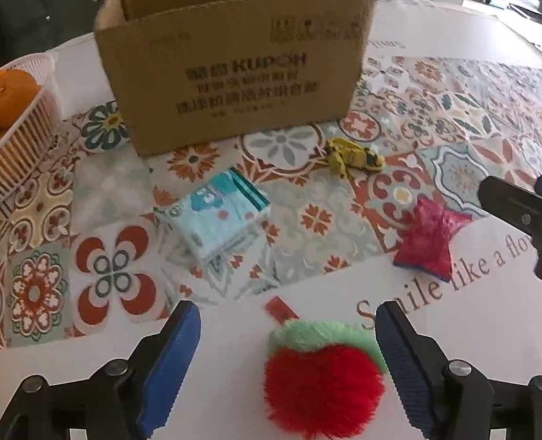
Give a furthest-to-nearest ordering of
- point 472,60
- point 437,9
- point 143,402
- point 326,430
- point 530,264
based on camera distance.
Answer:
1. point 437,9
2. point 472,60
3. point 530,264
4. point 326,430
5. point 143,402

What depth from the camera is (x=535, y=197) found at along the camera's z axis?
101 millimetres

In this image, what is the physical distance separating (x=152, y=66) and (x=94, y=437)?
244 millimetres

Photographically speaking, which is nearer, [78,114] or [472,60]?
[78,114]

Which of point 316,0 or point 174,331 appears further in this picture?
point 316,0

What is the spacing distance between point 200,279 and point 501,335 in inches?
10.81

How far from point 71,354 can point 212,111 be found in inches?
9.90

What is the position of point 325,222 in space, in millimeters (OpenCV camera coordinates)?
(47, 2, 273)

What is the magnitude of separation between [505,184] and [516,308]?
0.196 meters

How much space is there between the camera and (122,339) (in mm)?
219

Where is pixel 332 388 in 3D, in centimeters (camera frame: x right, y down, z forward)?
(3.4, 9.4, 15.6)

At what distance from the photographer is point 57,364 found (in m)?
0.204

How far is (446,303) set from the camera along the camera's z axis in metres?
0.235

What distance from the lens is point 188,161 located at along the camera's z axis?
1.005 feet

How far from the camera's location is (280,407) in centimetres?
16.2

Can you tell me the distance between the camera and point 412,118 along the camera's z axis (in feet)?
1.139

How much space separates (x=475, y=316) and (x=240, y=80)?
0.295 meters

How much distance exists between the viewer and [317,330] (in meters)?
0.179

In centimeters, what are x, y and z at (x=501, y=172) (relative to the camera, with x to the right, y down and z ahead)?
(28.5, -6.1, 31.1)

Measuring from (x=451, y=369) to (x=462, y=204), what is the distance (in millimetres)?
272

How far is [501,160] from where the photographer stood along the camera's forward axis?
1.053 feet

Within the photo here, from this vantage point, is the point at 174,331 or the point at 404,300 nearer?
the point at 174,331

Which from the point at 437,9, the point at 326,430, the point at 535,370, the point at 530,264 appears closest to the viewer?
the point at 326,430
